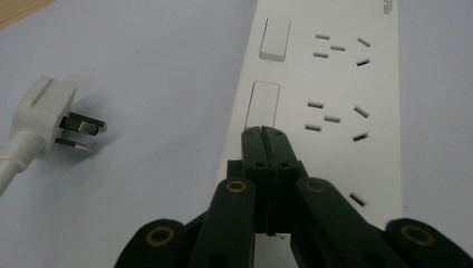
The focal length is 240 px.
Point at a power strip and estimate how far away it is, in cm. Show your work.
Pixel: (317, 92)
Opposite edges: (232, 114), (398, 114)
Size in pixels = 398 - 232 = 166 px
Actual size ~ 8.5 cm
Distance from the camera = focal length * actual size / size in pixels = 240 * 8.5 / 166 = 12.3 cm
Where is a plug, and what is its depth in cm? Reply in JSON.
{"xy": [44, 116], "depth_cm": 11.3}
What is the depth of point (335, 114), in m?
0.123
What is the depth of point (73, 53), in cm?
17.1
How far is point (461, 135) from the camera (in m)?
0.144
